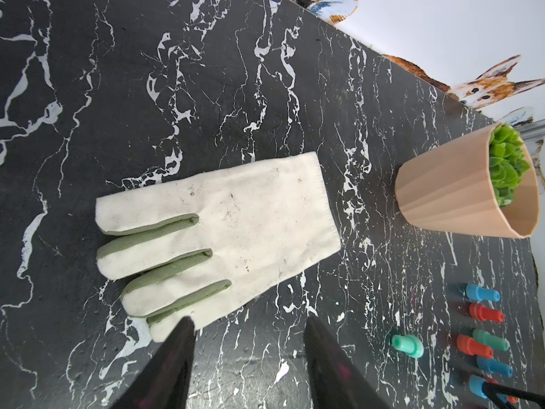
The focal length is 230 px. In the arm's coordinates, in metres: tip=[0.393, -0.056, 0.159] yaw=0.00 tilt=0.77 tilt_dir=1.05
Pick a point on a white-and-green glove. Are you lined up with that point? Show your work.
White-and-green glove: pixel (233, 226)
Going straight down, the gripper lands at: (190, 282)
Error right in the picture ~ 0.041 m
Error up in the picture ~ 0.049 m
Picture right, in the arm's axes = (cos(yaw), sin(yaw)) = (cos(0.00), sin(0.00)) = (1.000, 0.000)
Picture up, in the arm's axes = (-sin(yaw), cos(yaw)) = (0.000, 1.000)
Move = error right * picture right + error up * picture up = 0.041 * (1.000, 0.000) + 0.049 * (0.000, 1.000) = (0.041, 0.049) m
New position = tip + move = (0.393, -0.056) + (0.041, 0.049) = (0.434, -0.007) m
Distance to move = sqrt(0.041**2 + 0.049**2) = 0.064 m
Lined up (within 0.02 m)? 0.064 >= 0.02, so no
